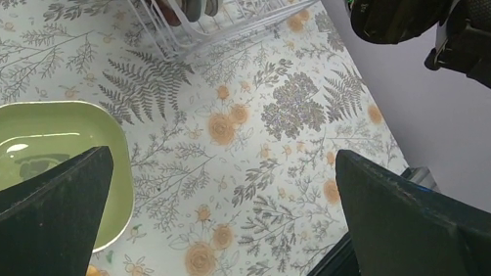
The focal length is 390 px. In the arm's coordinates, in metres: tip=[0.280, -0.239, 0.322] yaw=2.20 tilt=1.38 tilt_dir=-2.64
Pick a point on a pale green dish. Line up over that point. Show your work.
Pale green dish: pixel (20, 139)
Spot straight below the gripper: (52, 241)
Gap right in the picture ~ -0.052 m
Gap up in the picture ~ 0.087 m
Picture right, in the arm's axes = (cos(yaw), sin(yaw)) = (cos(2.20), sin(2.20)) = (-0.589, 0.808)
Picture up, in the arm's axes = (-sin(yaw), cos(yaw)) = (-0.808, -0.589)
Move = gap right * picture right + gap up * picture up = -0.052 * (-0.589, 0.808) + 0.087 * (-0.808, -0.589) = (-0.040, -0.093) m
Target = tip + move = (0.280, -0.239) + (-0.040, -0.093) = (0.240, -0.332) m
Distance to move = sqrt((-0.040)**2 + (-0.093)**2) = 0.101 m
Lined up to begin with (within 0.02 m)? 0.101 >= 0.02, so no
